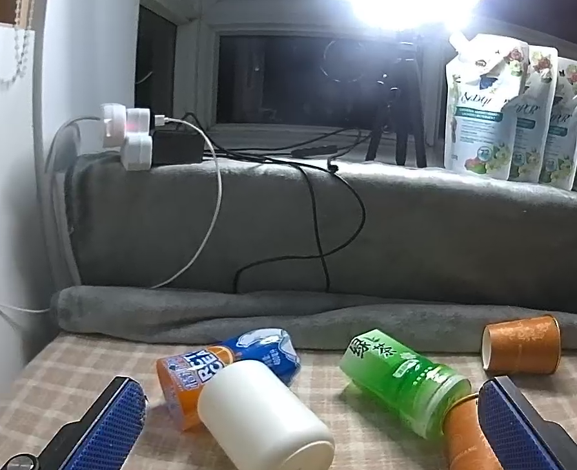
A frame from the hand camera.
hey which is further back, pixel (78,456) or pixel (159,151) -> Pixel (159,151)
Pixel (170,99) — depth in centimetres? -> 108.6 cm
Range to pixel (557,2) in centimetres? -> 95.8 cm
Depth estimate for pixel (505,11), please. I need it in centimetres. -> 99.7 cm
From this vantage point, how far off is pixel (50,255) in centimetres? -> 48.5 cm
What's the depth of pixel (224,386) in this frame in centimetres? -> 27.9 cm
what is distance between pixel (159,151) and pixel (50,255)
I need it in centimetres. -> 22.4 cm
